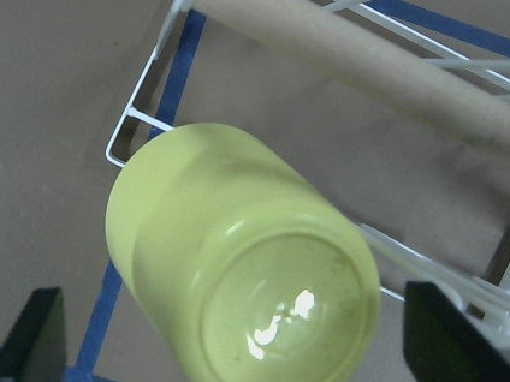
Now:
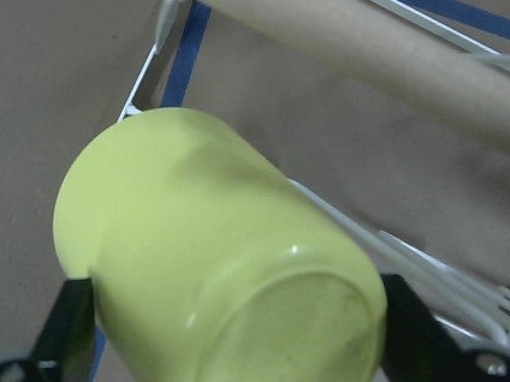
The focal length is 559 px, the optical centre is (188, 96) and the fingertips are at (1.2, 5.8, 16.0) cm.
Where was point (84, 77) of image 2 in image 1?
[88, 81]
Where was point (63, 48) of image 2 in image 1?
[68, 54]
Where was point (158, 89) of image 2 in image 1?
[156, 92]
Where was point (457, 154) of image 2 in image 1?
[434, 153]
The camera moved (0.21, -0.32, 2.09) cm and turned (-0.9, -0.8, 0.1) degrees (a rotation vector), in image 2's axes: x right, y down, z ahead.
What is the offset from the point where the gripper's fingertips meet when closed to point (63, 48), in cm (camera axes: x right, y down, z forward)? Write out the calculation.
In image 1: (68, 54)
Lens distortion: small
Corrected for the turn = (68, 54) rotated by (0.9, 0.8, -0.1) degrees = (76, 45)
Disparity in x = 76 − 63 = 13 px
Pixels from centre = 76 − 188 = -112 px
Depth = (focal length × move right − pixels from centre × move ahead) ÷ disparity = (559 × 0.21 − (-112) × 2.09) ÷ 13 = (117.39 − (-234.08)) ÷ 13 = 351.47 ÷ 13 = 27.0 cm
Right of the camera = (x − centre x) × depth ÷ focal length = (63 − 188) × 27.0 ÷ 559 = -6.0 cm
Down from the camera = (y − centre y) × depth ÷ focal length = (48 − 96) × 27.0 ÷ 559 = -2.3 cm
From the fingertips = (right, down, depth) − fingertips = (-6.0, -2.3, 27.0) − (1.2, 5.8, 16.0) = (-7.2, -8.1, 11.0) cm
If I closed now, would that point be between the fingertips? no
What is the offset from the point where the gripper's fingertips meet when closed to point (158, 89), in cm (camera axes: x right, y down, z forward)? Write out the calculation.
In image 1: (156, 92)
Lens distortion: small
Corrected for the turn = (156, 92) rotated by (0.9, 0.8, -0.1) degrees = (164, 83)
Disparity in x = 164 − 158 = 6 px, too small to triangulate
Depth ≈ 27.0 cm
Right of the camera = (x − centre x) × depth ÷ focal length = (158 − 188) × 27.0 ÷ 559 = -1.4 cm
Down from the camera = (y − centre y) × depth ÷ focal length = (89 − 96) × 27.0 ÷ 559 = -0.3 cm
From the fingertips = (right, down, depth) − fingertips = (-1.4, -0.3, 27.0) − (1.2, 5.8, 16.0) = (-2.6, -6.1, 11.0) cm
If I closed now, would that point be between the fingertips? no
